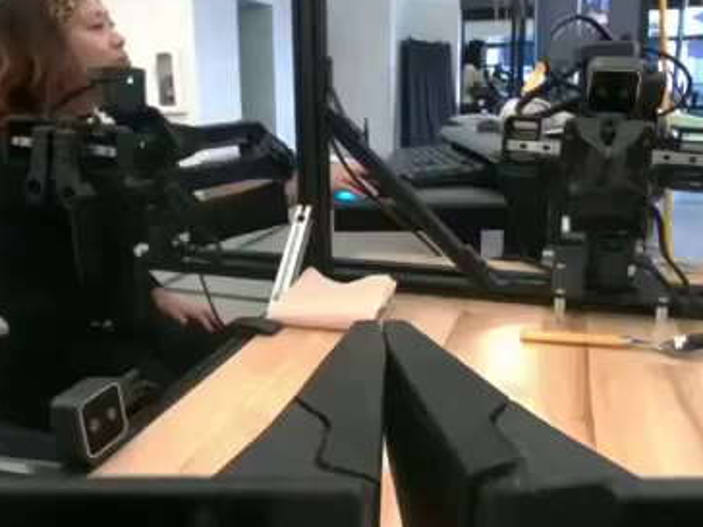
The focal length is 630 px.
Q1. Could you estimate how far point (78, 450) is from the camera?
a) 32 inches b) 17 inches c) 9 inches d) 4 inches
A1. b) 17 inches

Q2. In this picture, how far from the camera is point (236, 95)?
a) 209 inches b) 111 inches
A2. a) 209 inches

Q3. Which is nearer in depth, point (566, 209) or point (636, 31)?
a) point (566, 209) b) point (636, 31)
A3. a) point (566, 209)

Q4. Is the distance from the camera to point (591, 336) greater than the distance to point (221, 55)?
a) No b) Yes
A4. a) No

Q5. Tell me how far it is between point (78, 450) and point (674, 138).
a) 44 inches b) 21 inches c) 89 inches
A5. b) 21 inches

